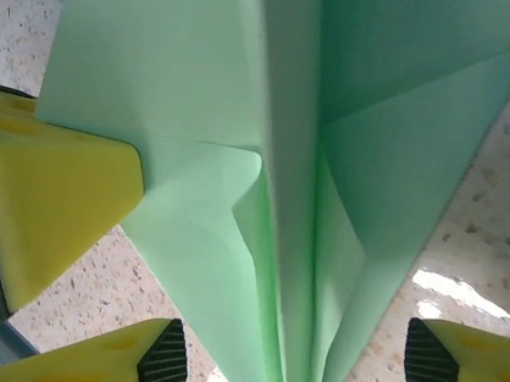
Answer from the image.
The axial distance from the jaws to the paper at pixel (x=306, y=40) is 29 millimetres.
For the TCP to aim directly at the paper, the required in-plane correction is 2 millimetres right and 52 millimetres up.
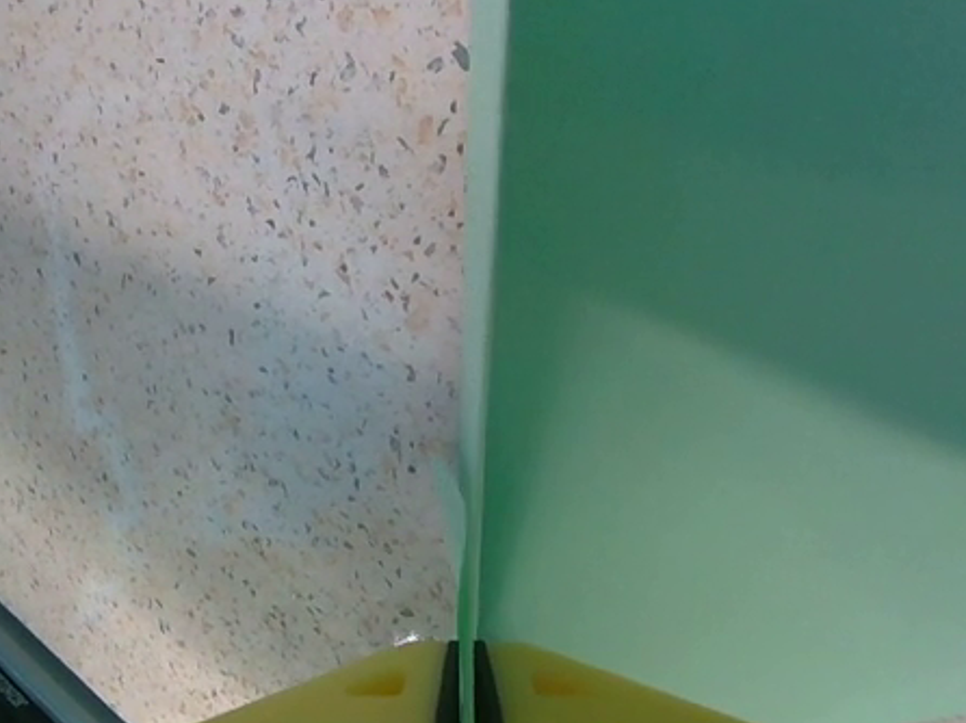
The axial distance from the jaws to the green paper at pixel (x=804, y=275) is 33 millimetres.
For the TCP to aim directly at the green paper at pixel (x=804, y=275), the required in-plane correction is 43 millimetres right and 35 millimetres up.
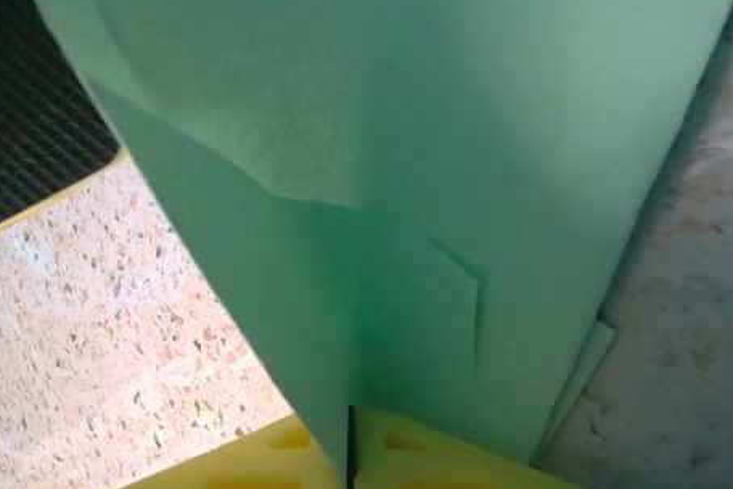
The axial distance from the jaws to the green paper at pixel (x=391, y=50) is 8 millimetres.
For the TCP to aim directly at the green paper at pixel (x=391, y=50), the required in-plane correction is 5 millimetres right and 55 millimetres up.
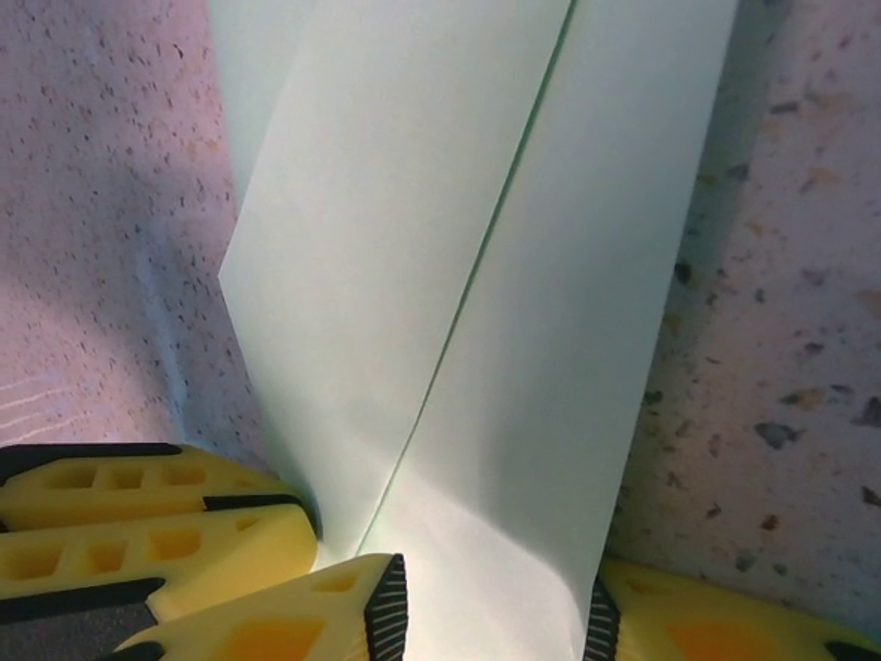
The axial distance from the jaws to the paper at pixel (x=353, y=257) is 31 millimetres.
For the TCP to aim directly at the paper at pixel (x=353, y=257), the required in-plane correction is 24 millimetres left and 44 millimetres up.
